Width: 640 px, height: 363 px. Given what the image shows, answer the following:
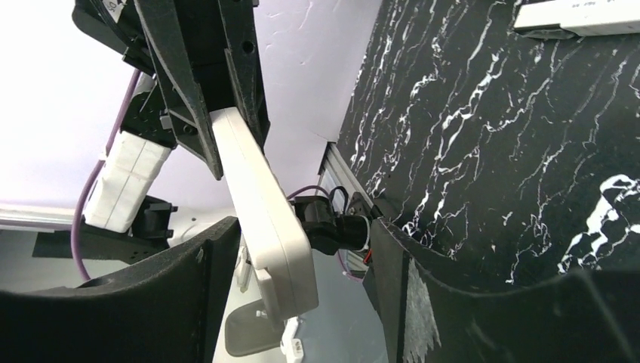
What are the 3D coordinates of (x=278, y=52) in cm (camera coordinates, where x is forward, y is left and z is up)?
(70.2, 9.0, 28.4)

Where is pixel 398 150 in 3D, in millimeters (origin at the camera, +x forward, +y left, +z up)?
(543, -130, 56)

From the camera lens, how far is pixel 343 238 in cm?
54.7

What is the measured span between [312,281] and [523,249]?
0.287 metres

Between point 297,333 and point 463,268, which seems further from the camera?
point 297,333

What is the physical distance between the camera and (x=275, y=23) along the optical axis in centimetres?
67.2

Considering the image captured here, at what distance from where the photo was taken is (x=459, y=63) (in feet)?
1.423

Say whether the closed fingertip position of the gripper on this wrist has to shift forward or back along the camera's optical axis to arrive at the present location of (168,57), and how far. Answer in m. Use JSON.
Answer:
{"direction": "forward", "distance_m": 0.045}

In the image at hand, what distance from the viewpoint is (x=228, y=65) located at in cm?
22.3

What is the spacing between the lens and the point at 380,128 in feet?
2.010

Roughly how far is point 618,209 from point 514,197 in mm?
90

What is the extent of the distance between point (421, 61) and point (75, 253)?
22.08 inches

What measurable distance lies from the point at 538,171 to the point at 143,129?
0.393 m

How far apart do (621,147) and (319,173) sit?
67.5 centimetres

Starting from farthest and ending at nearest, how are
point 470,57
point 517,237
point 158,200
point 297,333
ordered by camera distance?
point 297,333
point 158,200
point 470,57
point 517,237

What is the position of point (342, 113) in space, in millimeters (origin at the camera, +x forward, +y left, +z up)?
(806, -53, 174)

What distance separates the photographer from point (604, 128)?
26.2 centimetres

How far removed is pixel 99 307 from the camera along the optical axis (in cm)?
5.4

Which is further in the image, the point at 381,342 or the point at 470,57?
the point at 381,342

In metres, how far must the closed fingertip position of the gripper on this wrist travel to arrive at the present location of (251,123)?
0.087

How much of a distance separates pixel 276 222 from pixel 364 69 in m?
0.671

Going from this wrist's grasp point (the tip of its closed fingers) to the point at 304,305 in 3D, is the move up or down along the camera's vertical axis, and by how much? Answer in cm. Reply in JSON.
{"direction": "down", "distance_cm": 2.4}

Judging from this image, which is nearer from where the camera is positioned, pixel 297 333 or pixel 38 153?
pixel 38 153

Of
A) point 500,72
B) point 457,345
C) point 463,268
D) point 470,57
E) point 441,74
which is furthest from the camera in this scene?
point 441,74

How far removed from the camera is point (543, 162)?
0.307 metres

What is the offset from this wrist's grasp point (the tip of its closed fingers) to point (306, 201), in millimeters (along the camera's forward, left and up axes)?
(397, 16, -10)

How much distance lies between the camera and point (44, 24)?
588mm
